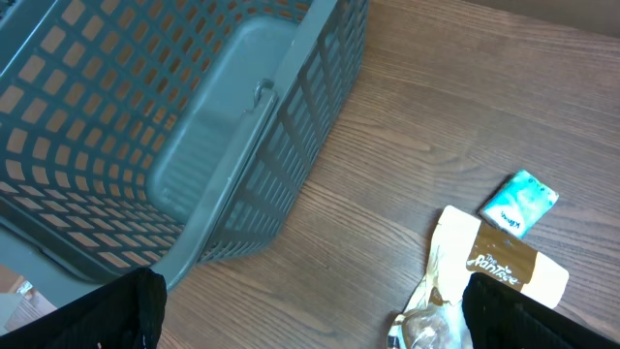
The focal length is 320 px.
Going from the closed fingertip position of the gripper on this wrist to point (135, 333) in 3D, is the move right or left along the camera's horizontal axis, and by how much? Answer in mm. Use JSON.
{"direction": "left", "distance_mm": 47}

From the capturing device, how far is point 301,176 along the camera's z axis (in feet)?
1.304

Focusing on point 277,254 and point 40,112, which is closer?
point 40,112

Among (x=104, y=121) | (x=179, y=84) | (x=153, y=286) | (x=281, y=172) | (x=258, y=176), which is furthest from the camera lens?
(x=179, y=84)

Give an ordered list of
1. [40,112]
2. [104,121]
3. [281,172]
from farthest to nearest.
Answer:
[104,121]
[40,112]
[281,172]

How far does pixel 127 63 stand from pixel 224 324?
1.207 feet

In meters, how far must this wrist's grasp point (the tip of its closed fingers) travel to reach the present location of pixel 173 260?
0.112

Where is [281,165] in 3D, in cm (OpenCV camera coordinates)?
(-2.8, -0.9, 29.6)

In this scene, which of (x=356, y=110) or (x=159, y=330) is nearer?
(x=159, y=330)

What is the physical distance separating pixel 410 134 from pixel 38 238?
1.394 feet

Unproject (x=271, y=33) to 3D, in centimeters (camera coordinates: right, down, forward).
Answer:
(-6.6, -23.7, 52.5)

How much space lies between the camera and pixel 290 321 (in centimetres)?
42.0

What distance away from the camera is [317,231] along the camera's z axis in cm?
44.5

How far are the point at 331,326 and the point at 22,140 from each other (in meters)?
0.410

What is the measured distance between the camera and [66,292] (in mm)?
185

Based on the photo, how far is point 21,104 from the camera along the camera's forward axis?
0.315 m

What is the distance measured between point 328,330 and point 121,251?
0.882ft

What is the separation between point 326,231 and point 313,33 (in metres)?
0.291

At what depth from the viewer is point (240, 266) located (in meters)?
0.453

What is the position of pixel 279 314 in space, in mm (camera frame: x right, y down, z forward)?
(-43, 188, 425)

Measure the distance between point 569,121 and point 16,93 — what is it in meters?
0.650

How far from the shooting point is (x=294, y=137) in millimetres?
293

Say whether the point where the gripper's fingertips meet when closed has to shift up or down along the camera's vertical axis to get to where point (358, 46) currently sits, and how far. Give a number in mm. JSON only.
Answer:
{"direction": "up", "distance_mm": 189}

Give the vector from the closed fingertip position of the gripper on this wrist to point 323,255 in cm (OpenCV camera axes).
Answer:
(1.8, 7.7, 33.9)

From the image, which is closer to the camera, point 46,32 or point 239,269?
point 46,32

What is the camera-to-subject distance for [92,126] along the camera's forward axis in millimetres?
382

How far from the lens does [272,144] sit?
250mm
